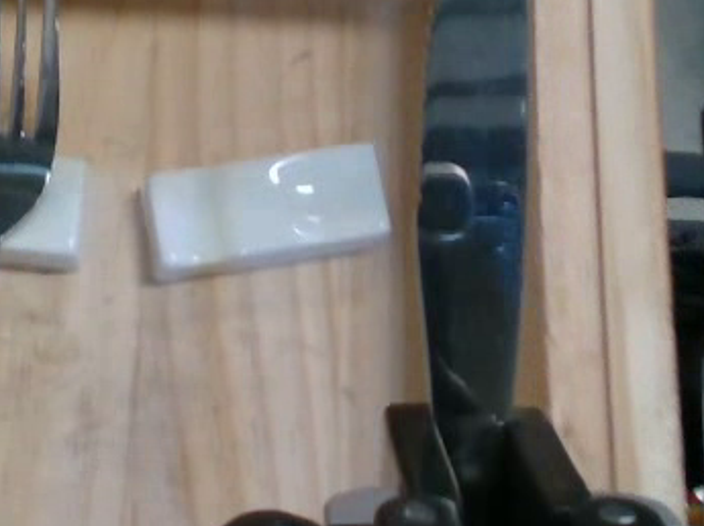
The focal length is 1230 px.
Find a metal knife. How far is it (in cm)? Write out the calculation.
Location: (476, 72)
Edge pixels: (425, 100), (527, 104)
Span in the image = √((527 − 425)² + (104 − 100)²) = 102 px
Actual span ≈ 1.4 cm
Distance = focal length × actual span / span in the image = 1230 × 1.4 / 102 = 16.9 cm
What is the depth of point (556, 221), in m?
0.309
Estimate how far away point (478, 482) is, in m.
0.173
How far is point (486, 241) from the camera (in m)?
0.177
